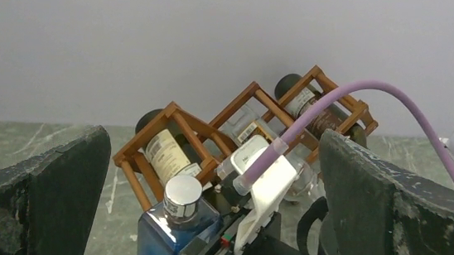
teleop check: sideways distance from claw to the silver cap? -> 3.4 cm left
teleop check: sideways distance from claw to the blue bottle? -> 3.7 cm left
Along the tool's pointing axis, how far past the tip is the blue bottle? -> 3.3 cm
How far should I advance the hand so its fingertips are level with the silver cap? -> 5.3 cm
